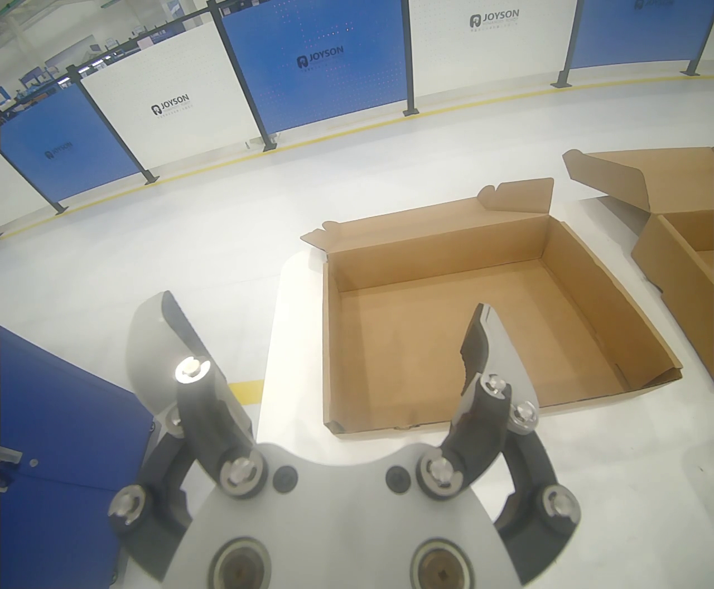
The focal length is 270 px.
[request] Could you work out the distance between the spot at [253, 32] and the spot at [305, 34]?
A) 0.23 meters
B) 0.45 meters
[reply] B)
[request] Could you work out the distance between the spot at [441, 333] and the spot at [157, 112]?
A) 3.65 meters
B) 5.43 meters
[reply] A)
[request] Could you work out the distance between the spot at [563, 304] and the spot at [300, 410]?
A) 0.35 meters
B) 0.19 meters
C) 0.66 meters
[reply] A)
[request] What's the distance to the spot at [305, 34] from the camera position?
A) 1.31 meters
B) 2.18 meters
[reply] B)
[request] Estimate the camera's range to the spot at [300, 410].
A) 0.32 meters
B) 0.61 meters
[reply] A)
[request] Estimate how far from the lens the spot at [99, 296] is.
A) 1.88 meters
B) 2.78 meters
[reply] A)
